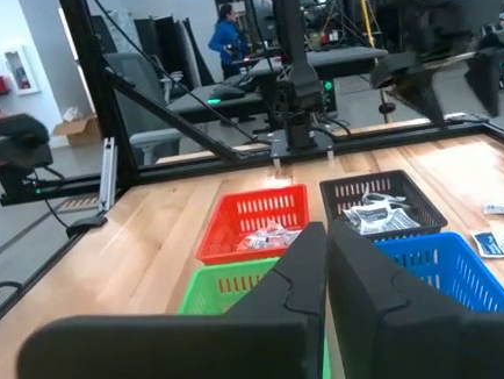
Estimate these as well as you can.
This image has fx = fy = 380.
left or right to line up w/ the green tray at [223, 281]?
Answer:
Left
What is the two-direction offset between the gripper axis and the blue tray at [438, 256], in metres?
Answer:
0.118m right, 0.131m down
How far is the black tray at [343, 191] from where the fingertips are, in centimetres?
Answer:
Around 38.4cm
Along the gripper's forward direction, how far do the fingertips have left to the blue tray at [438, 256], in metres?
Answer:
Around 0.188m
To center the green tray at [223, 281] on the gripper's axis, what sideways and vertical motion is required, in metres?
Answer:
0.073m left, 0.157m down
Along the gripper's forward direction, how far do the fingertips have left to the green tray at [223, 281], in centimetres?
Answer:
Around 18.7cm
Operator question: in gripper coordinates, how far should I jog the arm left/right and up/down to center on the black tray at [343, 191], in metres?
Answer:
0.054m right, 0.140m down
